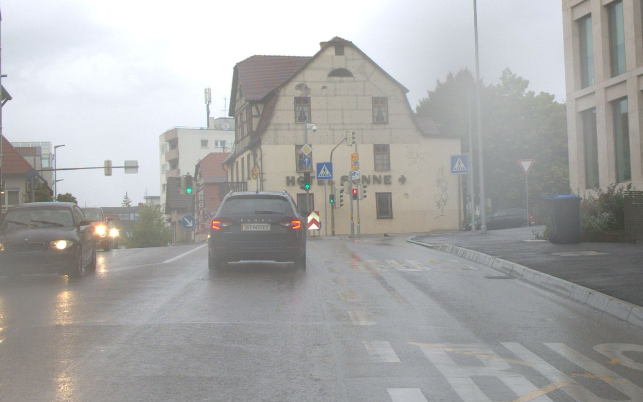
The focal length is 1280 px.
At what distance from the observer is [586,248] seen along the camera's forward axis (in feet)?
84.0

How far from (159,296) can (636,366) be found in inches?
312

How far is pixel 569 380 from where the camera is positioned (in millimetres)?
10019

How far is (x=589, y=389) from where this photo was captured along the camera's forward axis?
31.9 feet

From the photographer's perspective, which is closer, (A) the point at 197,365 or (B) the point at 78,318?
(A) the point at 197,365

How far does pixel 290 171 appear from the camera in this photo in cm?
7983

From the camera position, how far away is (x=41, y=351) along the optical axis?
464 inches

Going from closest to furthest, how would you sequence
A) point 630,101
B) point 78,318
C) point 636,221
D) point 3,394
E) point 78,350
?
point 3,394
point 78,350
point 78,318
point 636,221
point 630,101

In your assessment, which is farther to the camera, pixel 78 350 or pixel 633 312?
pixel 633 312

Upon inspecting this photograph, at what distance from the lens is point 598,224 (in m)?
31.4

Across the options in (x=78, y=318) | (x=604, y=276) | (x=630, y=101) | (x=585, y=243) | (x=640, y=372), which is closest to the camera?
(x=640, y=372)

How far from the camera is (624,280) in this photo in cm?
1752

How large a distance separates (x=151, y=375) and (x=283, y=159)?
69868 millimetres

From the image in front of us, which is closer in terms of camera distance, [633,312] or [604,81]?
[633,312]

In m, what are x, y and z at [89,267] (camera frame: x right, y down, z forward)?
(-4.22, 1.20, 23.35)

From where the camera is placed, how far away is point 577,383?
9.91m

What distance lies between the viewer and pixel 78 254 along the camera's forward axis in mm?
23059

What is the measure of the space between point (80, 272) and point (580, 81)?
3350 centimetres

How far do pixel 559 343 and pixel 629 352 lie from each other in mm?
803

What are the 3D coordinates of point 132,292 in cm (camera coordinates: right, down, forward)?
(-266, 128, 1816)

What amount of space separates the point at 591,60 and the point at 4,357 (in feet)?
144

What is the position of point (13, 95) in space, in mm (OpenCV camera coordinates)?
(-11247, -3835, 46966)

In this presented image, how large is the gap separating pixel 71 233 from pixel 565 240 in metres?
11.3
